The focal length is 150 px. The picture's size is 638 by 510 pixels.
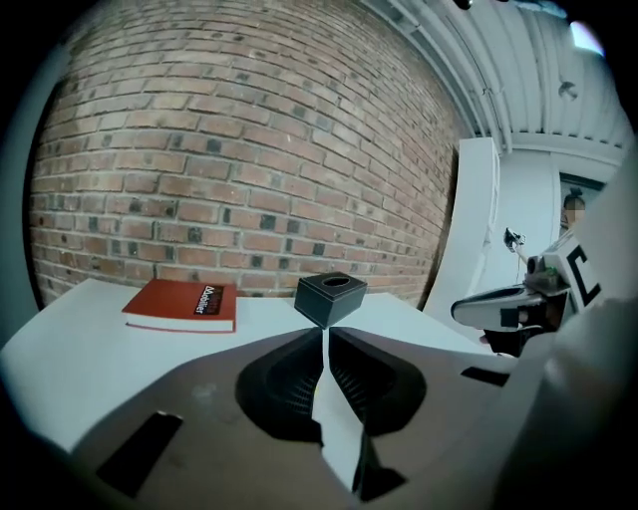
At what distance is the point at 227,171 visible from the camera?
0.32 metres

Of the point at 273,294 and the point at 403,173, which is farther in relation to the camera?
the point at 403,173

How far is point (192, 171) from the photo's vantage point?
274 mm

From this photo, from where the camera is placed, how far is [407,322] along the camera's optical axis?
0.44 m

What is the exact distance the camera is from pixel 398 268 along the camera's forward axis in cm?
74.7

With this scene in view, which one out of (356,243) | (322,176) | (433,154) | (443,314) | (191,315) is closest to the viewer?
(191,315)

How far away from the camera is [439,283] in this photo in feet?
2.91

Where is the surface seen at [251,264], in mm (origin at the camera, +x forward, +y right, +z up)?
(409, -200, -28)

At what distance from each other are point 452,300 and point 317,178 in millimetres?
1095

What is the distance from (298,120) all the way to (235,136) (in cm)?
18.6

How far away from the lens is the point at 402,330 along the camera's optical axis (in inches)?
15.64

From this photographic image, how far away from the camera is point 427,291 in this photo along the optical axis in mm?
1051

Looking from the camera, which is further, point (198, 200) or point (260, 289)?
point (260, 289)

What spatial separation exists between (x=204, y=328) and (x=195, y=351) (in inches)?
2.02

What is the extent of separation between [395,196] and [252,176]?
0.57m

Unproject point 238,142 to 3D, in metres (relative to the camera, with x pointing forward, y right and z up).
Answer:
(0.304, -0.212, 0.288)

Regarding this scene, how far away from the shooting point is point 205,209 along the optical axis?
1.038ft

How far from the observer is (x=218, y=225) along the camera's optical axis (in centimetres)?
34.2

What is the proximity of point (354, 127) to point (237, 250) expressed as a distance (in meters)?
0.56

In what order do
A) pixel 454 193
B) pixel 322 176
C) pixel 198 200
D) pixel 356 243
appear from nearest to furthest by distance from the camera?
pixel 198 200
pixel 322 176
pixel 356 243
pixel 454 193

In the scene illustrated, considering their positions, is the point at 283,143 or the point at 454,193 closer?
the point at 283,143

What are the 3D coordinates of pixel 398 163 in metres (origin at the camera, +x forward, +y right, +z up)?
(0.565, 0.341, 0.404)

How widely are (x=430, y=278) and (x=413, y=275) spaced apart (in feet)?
1.03
